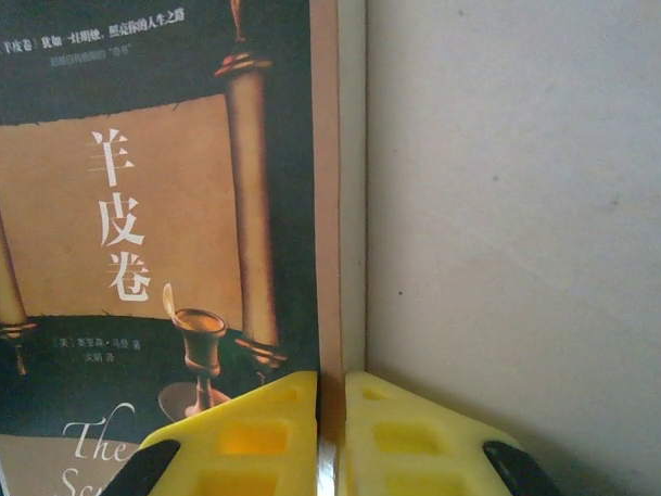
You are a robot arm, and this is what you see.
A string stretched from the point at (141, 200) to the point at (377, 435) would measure 0.087 meters.
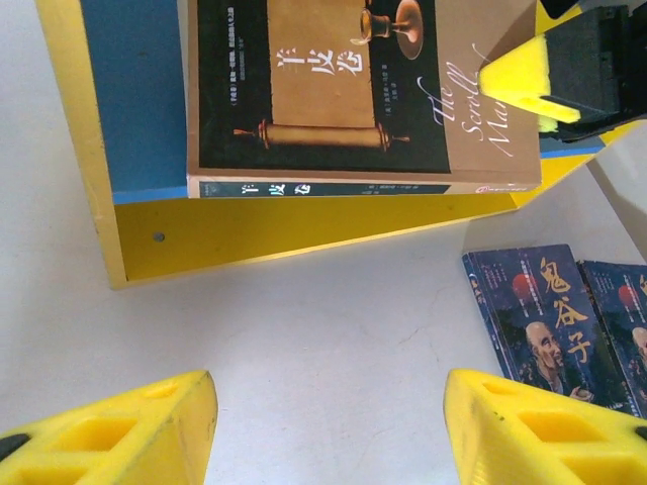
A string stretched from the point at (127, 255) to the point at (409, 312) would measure 0.275 meters.
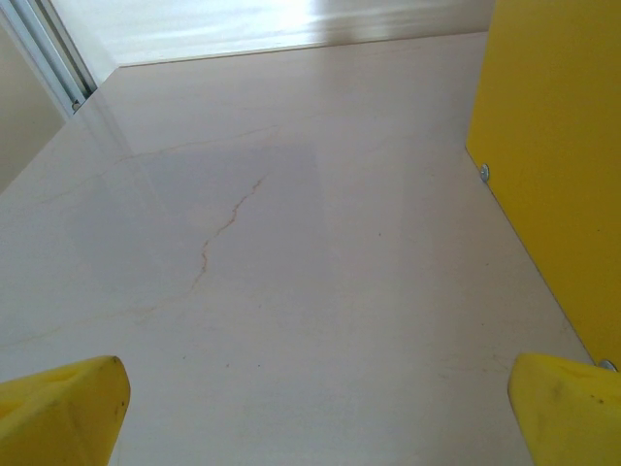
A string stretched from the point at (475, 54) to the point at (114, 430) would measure 0.395 meters.
